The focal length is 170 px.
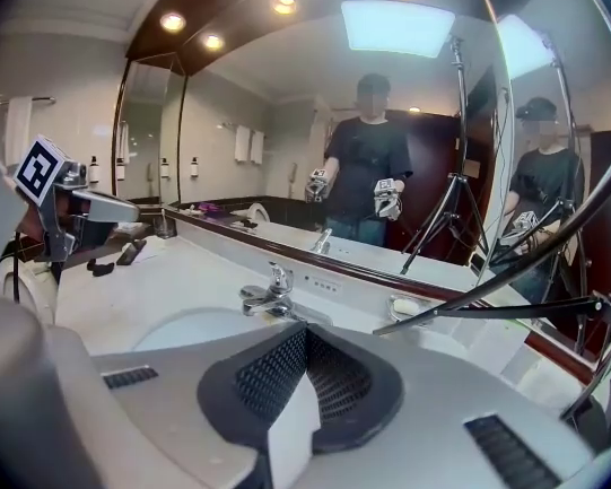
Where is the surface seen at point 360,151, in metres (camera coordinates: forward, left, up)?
(0.856, -0.313, 0.521)

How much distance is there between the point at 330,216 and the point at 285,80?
1537 mm

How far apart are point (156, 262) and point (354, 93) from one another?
7.190ft

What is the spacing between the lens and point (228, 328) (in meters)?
0.364

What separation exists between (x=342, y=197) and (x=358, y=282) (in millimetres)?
699

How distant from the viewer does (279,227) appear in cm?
111.3

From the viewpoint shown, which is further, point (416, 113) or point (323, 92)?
point (323, 92)

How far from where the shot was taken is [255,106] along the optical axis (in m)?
1.478

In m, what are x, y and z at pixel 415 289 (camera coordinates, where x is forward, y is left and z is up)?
(0.337, -0.243, -0.104)

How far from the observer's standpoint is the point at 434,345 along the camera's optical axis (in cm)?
31.0

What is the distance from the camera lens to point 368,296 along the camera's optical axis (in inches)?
15.66

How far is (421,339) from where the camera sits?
33.1 centimetres

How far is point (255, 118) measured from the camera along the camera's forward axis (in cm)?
153.2

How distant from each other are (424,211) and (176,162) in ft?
7.095

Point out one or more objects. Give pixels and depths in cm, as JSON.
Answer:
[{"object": "basin", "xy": [184, 332], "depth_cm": 33.5}]

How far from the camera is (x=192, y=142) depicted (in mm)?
1108

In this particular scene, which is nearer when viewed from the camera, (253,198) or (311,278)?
(311,278)

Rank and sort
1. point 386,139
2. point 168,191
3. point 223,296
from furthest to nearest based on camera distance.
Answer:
point 168,191
point 386,139
point 223,296
